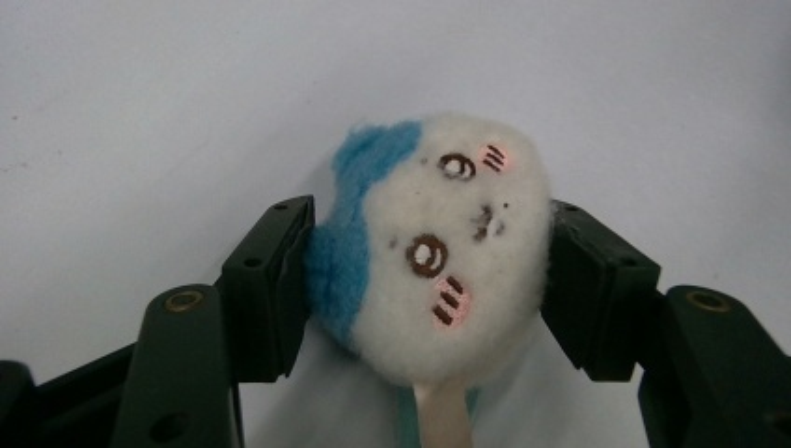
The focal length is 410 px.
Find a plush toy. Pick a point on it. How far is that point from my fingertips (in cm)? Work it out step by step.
Where the fingertips would meet: at (431, 231), depth ≈ 11.2 cm
Plush toy: at (433, 247), depth ≈ 7.9 cm
Forward = object depth − fingertip depth = 7.9 − 11.2 = -3.3 cm
Right of the fingertips ≈ -0.2 cm
Down from the fingertips ≈ 0.3 cm
Distance = √(forward² + right² + down²) = √((-3.3)² + (-0.2)² + 0.3²) = 3.3 cm
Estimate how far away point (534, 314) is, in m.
0.081
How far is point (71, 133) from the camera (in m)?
0.110
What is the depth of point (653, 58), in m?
0.152
